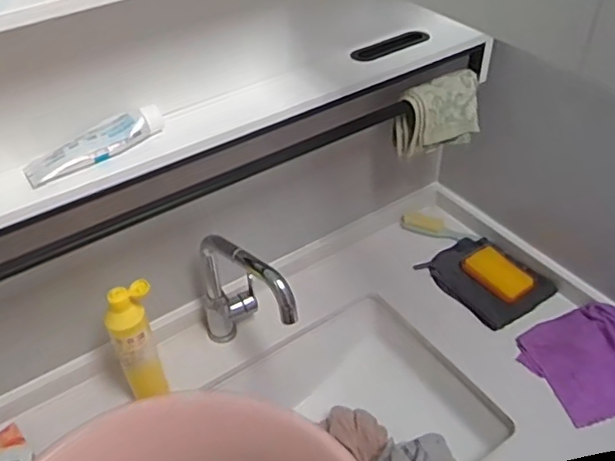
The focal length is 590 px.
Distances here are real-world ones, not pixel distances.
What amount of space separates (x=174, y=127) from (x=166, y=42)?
116mm

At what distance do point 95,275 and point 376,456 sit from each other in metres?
0.528

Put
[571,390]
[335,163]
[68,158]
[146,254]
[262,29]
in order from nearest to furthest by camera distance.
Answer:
[68,158] < [262,29] < [571,390] < [146,254] < [335,163]

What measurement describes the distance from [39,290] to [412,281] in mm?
620

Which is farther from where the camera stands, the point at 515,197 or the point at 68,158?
the point at 515,197

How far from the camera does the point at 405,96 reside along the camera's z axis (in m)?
0.887

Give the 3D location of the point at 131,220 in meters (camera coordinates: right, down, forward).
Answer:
(-0.288, -0.017, 0.953)

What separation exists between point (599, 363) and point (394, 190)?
0.451 m

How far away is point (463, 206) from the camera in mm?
1134

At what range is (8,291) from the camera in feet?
2.876

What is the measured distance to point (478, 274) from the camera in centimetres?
102.3

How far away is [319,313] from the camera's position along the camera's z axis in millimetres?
1044

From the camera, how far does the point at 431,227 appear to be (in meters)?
1.149

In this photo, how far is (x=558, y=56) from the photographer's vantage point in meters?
0.458

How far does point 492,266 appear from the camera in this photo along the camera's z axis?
101.3 cm

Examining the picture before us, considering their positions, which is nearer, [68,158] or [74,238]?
[68,158]

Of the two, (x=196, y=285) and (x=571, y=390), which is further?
(x=196, y=285)

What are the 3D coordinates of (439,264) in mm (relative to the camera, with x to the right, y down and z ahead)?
(237, 61, 1070)

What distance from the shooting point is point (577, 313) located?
0.955 meters

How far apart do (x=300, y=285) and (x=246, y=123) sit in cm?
34.7

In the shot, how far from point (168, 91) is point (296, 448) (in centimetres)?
50.1

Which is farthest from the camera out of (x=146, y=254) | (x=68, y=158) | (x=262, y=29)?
(x=146, y=254)

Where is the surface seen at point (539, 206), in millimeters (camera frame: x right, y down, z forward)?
(394, -42, 1018)
